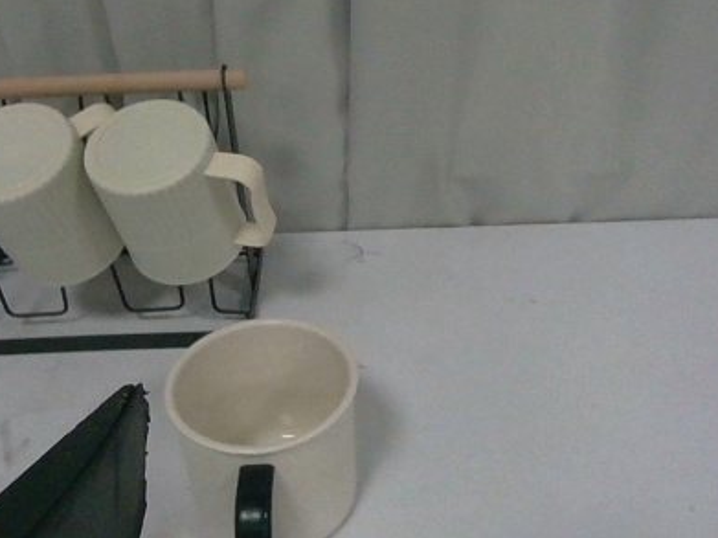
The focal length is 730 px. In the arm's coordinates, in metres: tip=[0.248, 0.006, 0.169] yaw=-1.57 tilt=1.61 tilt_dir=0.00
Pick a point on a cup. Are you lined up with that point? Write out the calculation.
Cup: at (265, 430)
Where the gripper would land if lowered vertically: below the image
Gap right in the image ≈ -0.068 m
Gap up in the image ≈ 0.240 m
Image right, in the arm's axes = (cos(yaw), sin(yaw)) = (cos(-1.57), sin(-1.57)) = (0.001, -1.000)
Image up, in the arm's axes = (-sin(yaw), cos(yaw)) = (1.000, 0.001)
Move = gap right * image right + gap up * image up = -0.068 * (0.001, -1.000) + 0.240 * (1.000, 0.001) = (0.240, 0.068) m
Goal = tip + move = (0.248, 0.006) + (0.240, 0.068) = (0.488, 0.074) m
Distance to move = sqrt(0.240^2 + 0.068^2) = 0.249 m
Lined up (within 0.02 m)? 0.249 >= 0.02, so no
